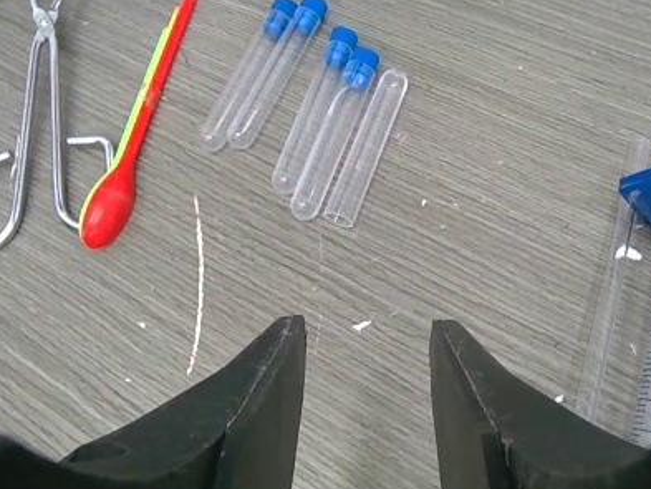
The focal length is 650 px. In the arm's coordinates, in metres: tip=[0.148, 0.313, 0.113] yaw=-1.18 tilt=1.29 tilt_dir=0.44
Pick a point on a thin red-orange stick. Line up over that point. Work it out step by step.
Thin red-orange stick: at (148, 108)
Where the gripper would land: (413, 413)
Offset right in the picture ~ -0.122 m
Offset up in the picture ~ 0.143 m
Picture right, in the arm's axes = (cos(yaw), sin(yaw)) = (cos(-1.18), sin(-1.18)) = (0.381, -0.925)
Picture up, in the arm's axes = (-sin(yaw), cos(yaw)) = (0.925, 0.381)
Move = offset right * picture right + offset up * picture up = -0.122 * (0.381, -0.925) + 0.143 * (0.925, 0.381) = (0.086, 0.167) m
Goal = tip + move = (0.148, 0.313) + (0.086, 0.167) = (0.234, 0.480) m
Distance to move = sqrt(0.086**2 + 0.167**2) = 0.188 m
Lined up before moving (within 0.02 m)? 0.188 >= 0.02, so no
